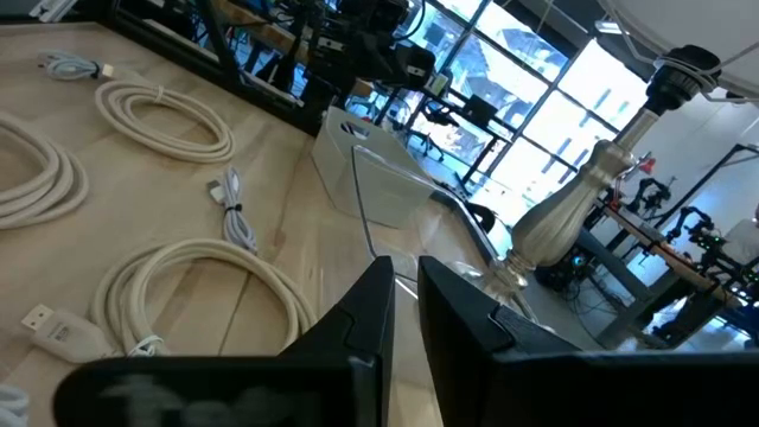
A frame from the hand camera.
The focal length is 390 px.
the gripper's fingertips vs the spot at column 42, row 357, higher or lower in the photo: higher
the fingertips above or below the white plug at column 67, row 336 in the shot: above
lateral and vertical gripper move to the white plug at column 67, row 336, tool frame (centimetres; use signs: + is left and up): (17.5, -7.7)
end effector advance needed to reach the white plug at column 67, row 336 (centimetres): 7.1
